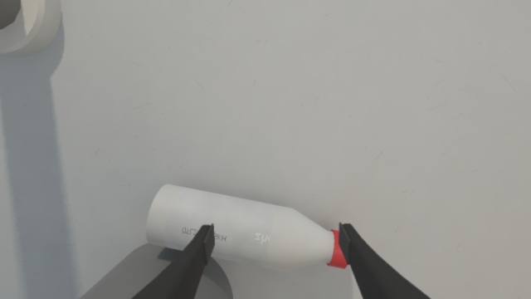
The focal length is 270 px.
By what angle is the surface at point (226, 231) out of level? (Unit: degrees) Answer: About 17 deg
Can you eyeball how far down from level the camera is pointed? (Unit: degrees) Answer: About 81 deg
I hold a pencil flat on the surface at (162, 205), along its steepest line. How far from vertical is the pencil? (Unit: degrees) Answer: About 51 deg
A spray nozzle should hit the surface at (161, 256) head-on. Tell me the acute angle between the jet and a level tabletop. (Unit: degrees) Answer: About 0 deg
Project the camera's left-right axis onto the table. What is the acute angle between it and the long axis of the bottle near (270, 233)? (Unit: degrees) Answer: About 10 deg
